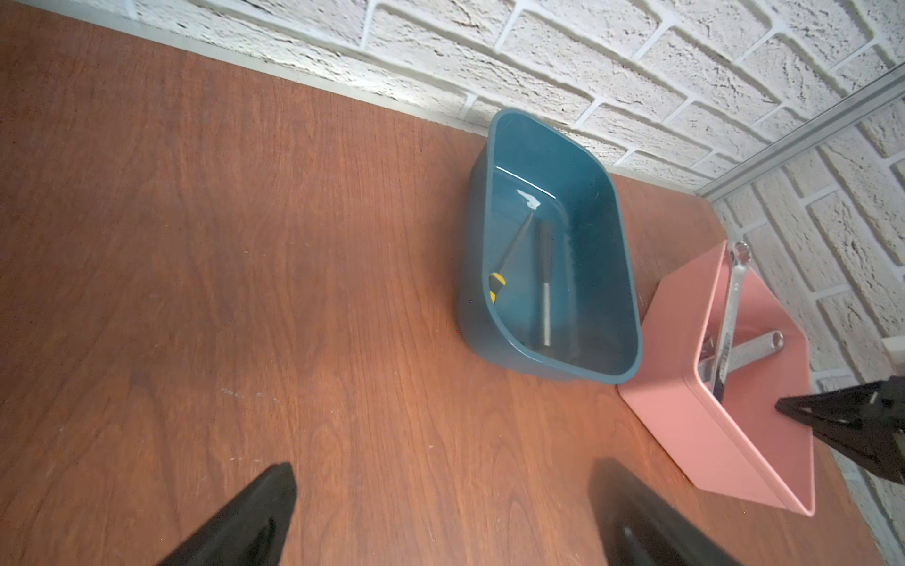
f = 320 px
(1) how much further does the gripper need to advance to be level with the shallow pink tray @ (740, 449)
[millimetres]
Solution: About 119 mm, forward only.
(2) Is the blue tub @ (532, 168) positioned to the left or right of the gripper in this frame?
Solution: Hmm, right.
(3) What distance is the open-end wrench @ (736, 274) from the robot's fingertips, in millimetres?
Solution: Roughly 421 mm.
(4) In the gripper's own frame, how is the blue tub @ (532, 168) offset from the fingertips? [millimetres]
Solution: The fingertips will meet the blue tub @ (532, 168) after a gripper-frame move of 100 mm to the right, 35 mm up and 328 mm forward.
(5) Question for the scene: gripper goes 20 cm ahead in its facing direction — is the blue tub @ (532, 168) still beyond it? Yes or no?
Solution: yes
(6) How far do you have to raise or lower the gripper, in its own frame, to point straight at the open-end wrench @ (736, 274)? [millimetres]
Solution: For the arm to point straight at the open-end wrench @ (736, 274), its up/down shift in the gripper frame is 62 mm down.
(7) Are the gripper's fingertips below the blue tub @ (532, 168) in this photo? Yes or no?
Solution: Yes.
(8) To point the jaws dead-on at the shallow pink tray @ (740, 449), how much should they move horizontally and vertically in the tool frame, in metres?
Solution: Move 0.250 m to the right and 0.151 m down.
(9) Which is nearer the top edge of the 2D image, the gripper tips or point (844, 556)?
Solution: The gripper tips are closer to the top edge than point (844, 556).
